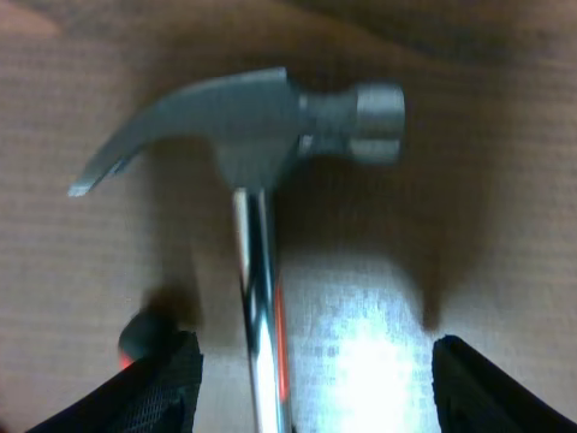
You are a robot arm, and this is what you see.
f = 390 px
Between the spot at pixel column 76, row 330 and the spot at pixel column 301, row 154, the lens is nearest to the spot at pixel column 301, row 154.
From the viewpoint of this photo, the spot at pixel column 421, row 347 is 10.4 cm away.
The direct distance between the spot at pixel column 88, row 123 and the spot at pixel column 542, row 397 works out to 14.0 cm.
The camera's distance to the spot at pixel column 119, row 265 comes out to 10.3 cm.
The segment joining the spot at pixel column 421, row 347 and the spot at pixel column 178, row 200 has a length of 7.5 cm.
